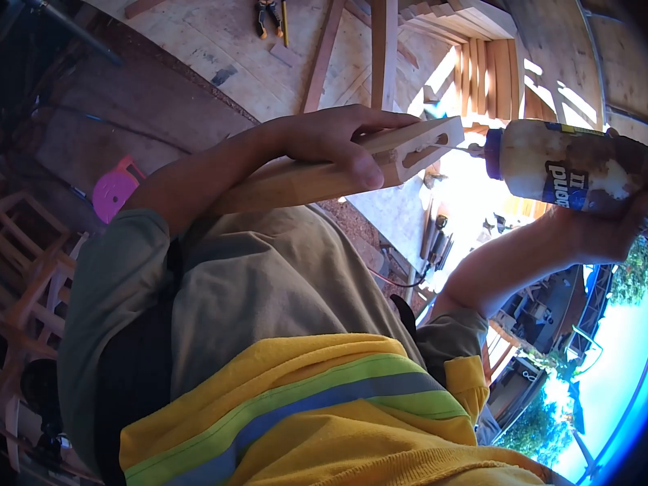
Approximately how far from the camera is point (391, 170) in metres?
0.198

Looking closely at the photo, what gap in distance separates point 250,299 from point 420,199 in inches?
29.51

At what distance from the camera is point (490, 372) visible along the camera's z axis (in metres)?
1.136

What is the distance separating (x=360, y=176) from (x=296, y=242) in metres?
0.149

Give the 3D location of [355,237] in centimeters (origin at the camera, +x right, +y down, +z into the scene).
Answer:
(23.6, -4.1, 186.2)

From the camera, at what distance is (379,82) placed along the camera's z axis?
1.640 feet

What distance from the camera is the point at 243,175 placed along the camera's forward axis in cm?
26.8

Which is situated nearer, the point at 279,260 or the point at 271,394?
the point at 271,394

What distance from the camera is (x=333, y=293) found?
27.6cm

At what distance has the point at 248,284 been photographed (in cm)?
21.2

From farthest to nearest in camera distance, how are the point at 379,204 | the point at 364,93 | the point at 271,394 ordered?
the point at 379,204
the point at 364,93
the point at 271,394

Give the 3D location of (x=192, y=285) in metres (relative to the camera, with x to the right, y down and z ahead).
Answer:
(-0.111, 0.038, 0.189)

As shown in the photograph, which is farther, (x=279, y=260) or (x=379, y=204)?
(x=379, y=204)

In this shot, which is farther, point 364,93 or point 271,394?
point 364,93

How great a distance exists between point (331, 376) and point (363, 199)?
23.50 inches

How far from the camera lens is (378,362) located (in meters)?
0.154

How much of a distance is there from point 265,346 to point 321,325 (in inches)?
2.98

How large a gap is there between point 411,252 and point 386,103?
54.0cm

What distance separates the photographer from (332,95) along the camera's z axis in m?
0.528

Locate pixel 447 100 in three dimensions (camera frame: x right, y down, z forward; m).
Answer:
(0.440, -0.480, 0.681)

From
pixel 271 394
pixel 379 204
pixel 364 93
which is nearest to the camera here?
pixel 271 394

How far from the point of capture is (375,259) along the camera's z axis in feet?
6.666

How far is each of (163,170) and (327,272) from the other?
0.756 ft
